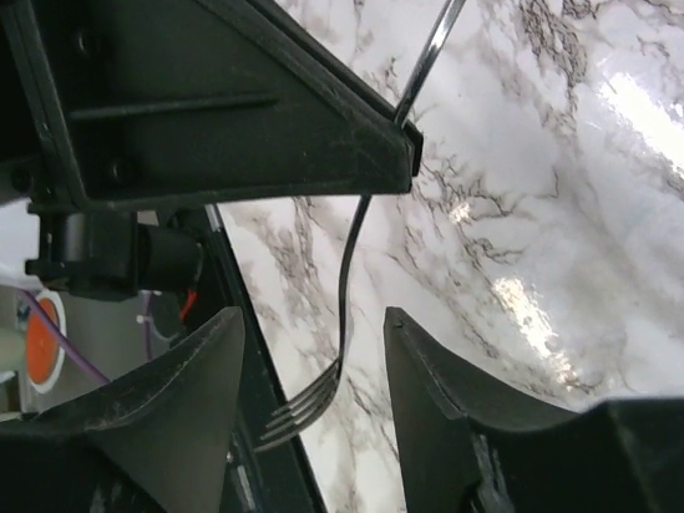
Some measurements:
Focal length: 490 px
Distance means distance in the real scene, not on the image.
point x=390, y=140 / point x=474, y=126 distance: 21cm
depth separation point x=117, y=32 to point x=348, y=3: 27cm
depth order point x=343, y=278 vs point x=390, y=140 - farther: point x=343, y=278
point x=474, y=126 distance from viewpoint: 30cm
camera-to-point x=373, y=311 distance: 34cm
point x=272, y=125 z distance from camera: 12cm
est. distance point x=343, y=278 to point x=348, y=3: 22cm
